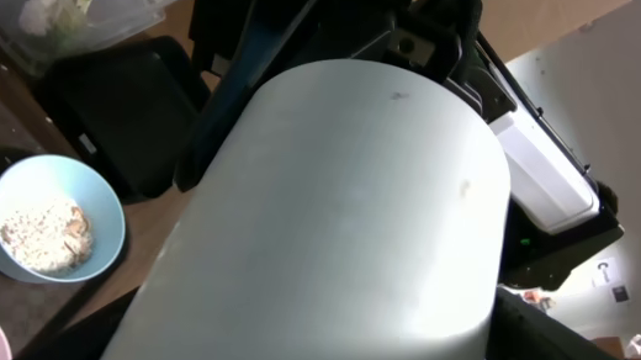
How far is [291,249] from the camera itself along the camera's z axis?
6.6cm

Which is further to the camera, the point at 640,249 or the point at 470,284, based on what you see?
the point at 640,249

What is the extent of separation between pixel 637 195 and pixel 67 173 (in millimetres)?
4100

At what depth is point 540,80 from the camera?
3324 mm

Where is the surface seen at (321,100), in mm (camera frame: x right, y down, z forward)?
(0, -17, 83)

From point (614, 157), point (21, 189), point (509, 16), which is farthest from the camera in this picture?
point (614, 157)

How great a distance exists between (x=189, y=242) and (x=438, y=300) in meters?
0.046

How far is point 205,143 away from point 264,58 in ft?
0.104

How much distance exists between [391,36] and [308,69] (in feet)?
0.168

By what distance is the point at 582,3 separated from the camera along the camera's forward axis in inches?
29.80

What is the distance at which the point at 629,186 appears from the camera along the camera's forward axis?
10.811ft

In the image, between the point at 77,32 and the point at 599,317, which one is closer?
the point at 77,32

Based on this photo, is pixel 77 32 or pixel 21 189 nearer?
pixel 21 189

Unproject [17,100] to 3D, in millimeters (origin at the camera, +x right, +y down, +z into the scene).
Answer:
(-312, -82, 408)

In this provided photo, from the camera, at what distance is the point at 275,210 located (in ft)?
0.229

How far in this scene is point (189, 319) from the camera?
0.209ft

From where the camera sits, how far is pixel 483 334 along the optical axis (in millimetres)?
80

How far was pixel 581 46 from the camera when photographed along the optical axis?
317.0 cm

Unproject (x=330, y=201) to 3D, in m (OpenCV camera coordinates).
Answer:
(0.002, 0.004, 0.069)

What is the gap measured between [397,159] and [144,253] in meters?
0.474

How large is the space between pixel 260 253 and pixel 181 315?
0.016m

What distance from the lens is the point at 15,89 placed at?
411 mm

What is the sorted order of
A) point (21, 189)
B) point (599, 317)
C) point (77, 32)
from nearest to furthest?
point (21, 189) < point (77, 32) < point (599, 317)
